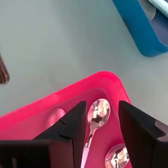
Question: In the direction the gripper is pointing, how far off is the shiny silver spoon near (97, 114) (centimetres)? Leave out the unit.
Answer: 8.9

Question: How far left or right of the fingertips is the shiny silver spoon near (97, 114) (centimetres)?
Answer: left 0.3

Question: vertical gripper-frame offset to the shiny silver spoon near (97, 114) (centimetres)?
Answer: down 5.6

